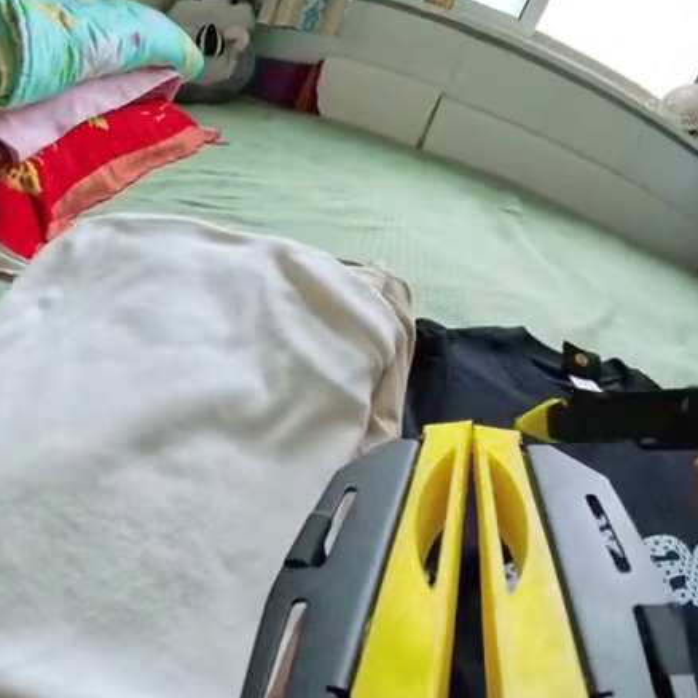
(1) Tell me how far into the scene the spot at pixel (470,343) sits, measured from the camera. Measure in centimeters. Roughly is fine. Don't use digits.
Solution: Forty-nine centimetres
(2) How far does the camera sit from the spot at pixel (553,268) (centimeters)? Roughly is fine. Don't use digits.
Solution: Eighty-six centimetres
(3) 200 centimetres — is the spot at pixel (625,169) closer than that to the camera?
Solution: Yes
